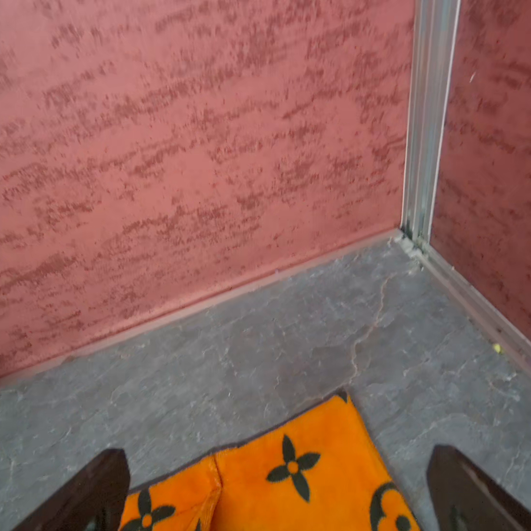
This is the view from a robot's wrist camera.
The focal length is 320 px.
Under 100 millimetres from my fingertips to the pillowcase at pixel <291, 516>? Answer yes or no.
no
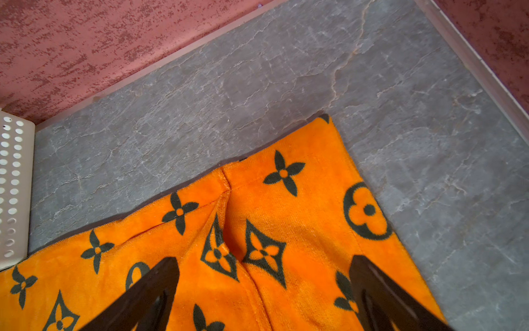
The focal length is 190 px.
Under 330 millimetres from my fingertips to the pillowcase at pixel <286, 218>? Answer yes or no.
yes
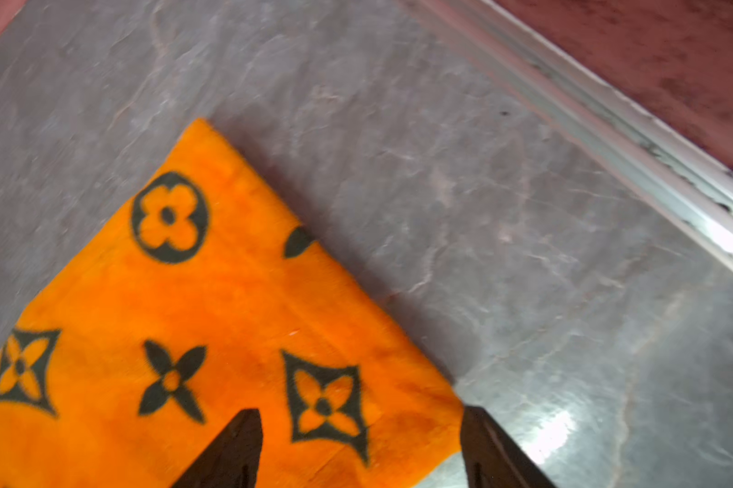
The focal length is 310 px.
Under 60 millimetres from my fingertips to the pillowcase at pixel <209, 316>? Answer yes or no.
no
